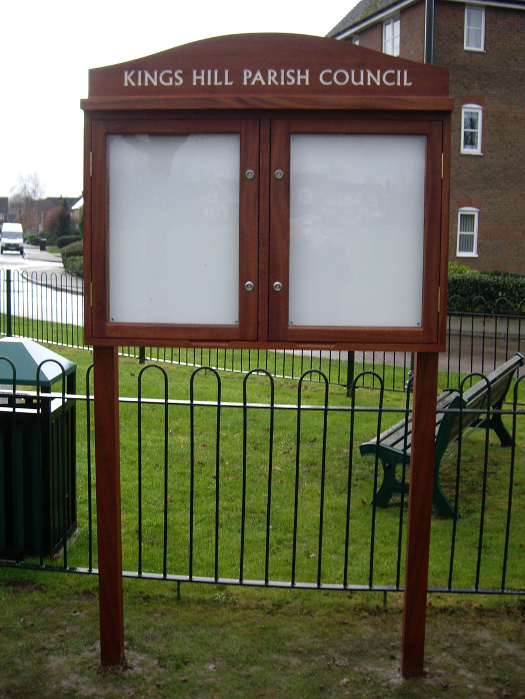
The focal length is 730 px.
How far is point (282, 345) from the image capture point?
3092 mm

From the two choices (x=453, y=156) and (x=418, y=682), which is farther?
(x=453, y=156)

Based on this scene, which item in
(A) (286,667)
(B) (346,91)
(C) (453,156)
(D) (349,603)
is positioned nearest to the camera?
(B) (346,91)

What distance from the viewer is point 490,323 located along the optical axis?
65.9 feet

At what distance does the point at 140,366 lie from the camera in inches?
457

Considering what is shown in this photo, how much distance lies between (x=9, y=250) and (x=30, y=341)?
161ft

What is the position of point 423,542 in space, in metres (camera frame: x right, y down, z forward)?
(0.74, 0.88, 3.34)

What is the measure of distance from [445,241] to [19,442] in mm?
2865

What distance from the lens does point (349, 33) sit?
1086 inches

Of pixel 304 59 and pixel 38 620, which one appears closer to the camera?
pixel 304 59

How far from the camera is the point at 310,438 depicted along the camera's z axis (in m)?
7.52

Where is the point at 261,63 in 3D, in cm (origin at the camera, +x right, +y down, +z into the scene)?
(0, -117, 298)

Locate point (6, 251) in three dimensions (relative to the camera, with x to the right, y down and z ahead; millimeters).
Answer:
(-17871, -6852, 50781)

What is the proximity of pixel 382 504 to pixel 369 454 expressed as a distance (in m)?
0.41

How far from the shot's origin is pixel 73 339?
13750 millimetres

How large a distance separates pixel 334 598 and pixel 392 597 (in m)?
0.35

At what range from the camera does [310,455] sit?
6.98 m

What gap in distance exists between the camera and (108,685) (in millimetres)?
3340

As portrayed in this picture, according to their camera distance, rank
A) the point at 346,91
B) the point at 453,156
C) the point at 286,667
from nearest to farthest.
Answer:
1. the point at 346,91
2. the point at 286,667
3. the point at 453,156

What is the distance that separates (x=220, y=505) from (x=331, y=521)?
0.89 metres

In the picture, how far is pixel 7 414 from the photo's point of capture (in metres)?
4.45

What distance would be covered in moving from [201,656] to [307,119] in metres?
2.58
